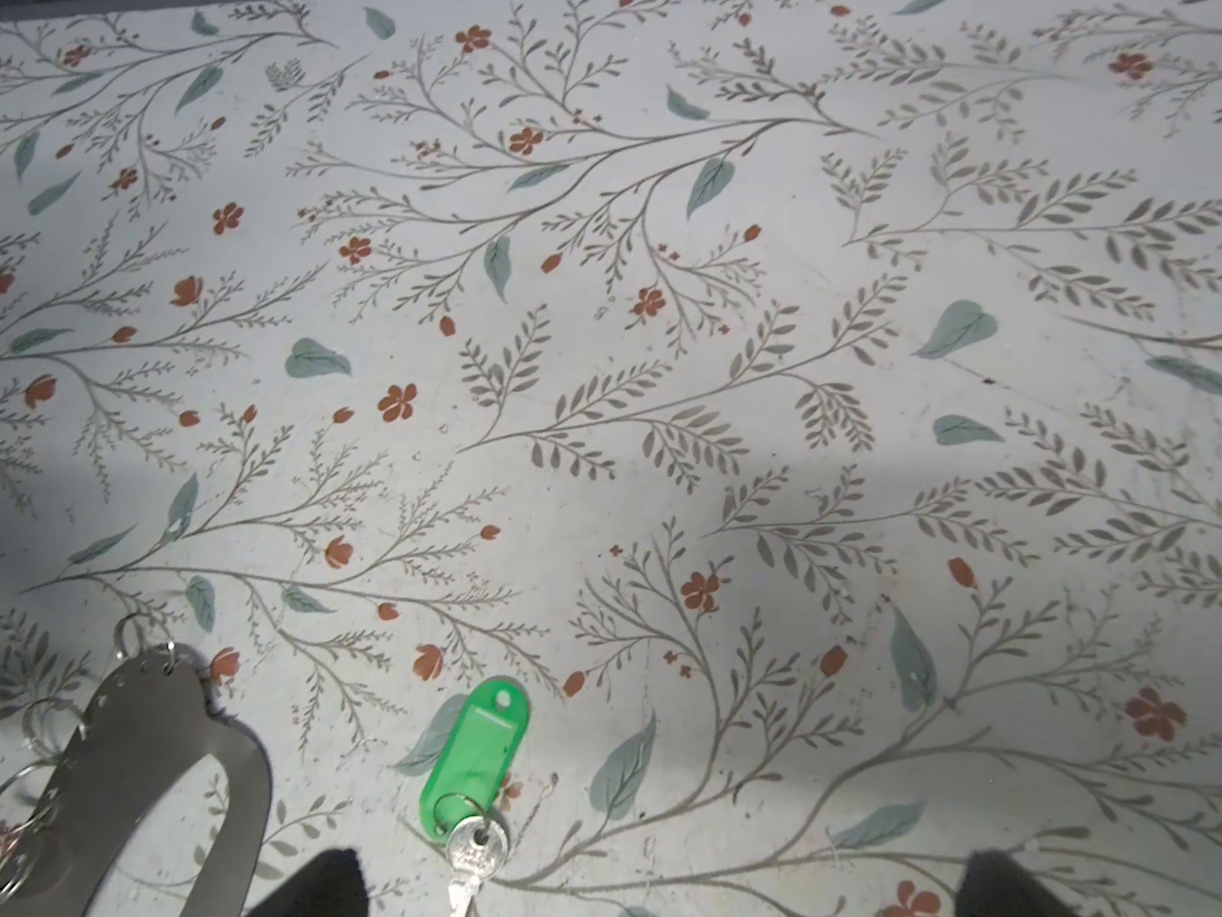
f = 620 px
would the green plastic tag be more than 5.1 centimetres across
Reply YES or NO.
NO
